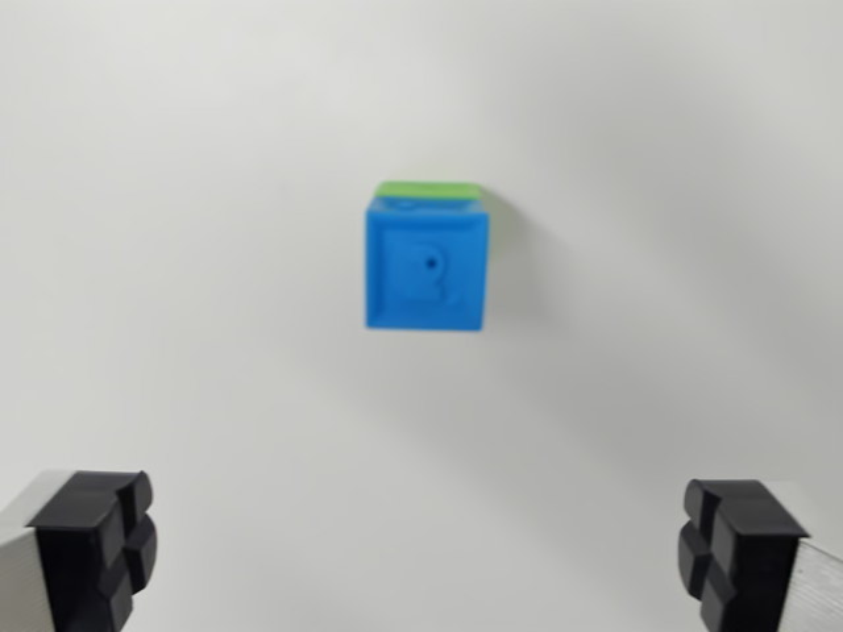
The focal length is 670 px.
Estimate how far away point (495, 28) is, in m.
0.361
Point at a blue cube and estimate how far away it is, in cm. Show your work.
Location: (426, 227)
Endpoints: (366, 256), (486, 256)
Size in pixels = 486 - 366 = 120 px
Actual size: about 5.3 cm
Depth = focal length * actual size / size in pixels = 670 * 5.3 / 120 = 29.6 cm
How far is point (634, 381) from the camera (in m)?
0.415
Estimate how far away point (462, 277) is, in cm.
29.7
